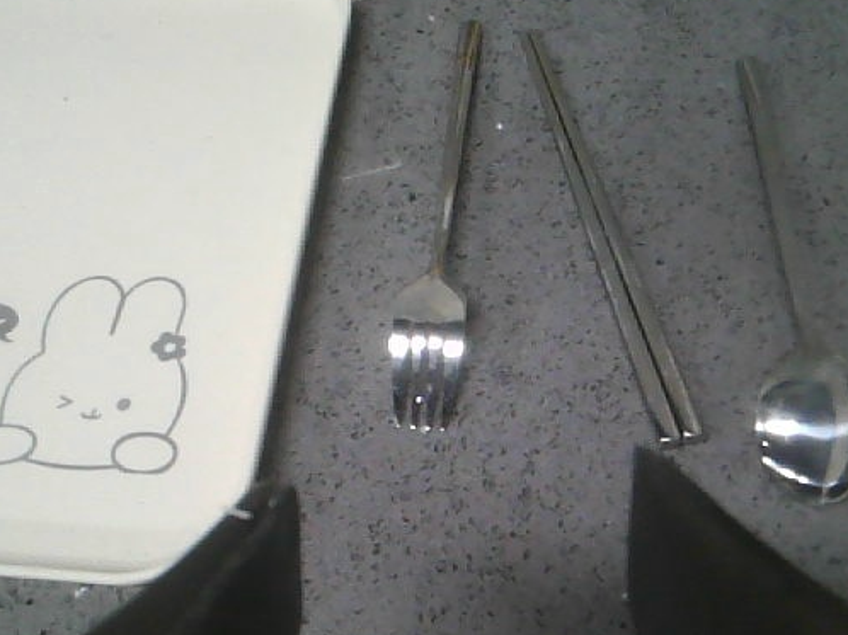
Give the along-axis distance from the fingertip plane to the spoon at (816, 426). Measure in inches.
5.2 in forward.
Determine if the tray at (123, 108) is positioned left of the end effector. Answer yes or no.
Yes.
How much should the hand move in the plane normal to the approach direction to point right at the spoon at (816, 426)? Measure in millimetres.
Move 107 mm to the right and 53 mm down.
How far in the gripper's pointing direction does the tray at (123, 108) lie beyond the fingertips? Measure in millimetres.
I'd say 248 mm.
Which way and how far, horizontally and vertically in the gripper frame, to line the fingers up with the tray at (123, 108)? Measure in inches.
The sideways and vertical offset from the gripper's axis to the tray at (123, 108) is 5.4 in to the left and 1.1 in up.
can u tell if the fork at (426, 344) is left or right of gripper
Hmm, left.
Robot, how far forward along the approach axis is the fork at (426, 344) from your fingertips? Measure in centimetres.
It's 16.0 cm.
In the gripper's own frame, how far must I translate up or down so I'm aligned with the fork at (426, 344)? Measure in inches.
The TCP, moving up or down in the end effector's frame to center on the fork at (426, 344), needs to go 1.5 in down.
